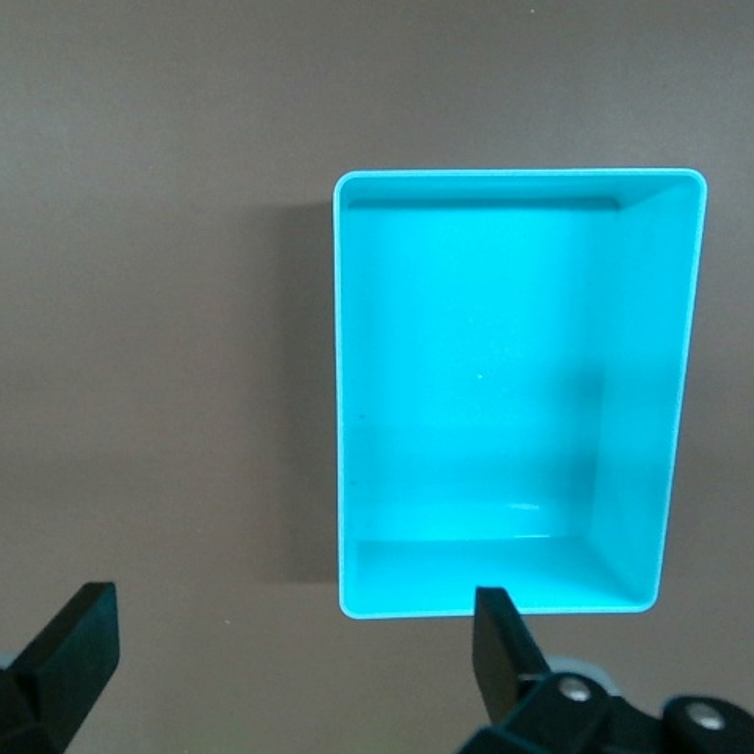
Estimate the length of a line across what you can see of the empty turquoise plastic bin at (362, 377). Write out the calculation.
Real size ≈ 25.8 cm
Edge pixels: (337, 395), (684, 390)
Size in pixels = √((684 − 337)² + (395 − 390)²) = 347 px
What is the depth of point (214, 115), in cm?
46.4
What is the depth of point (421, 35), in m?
0.453
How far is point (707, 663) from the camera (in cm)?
57.0
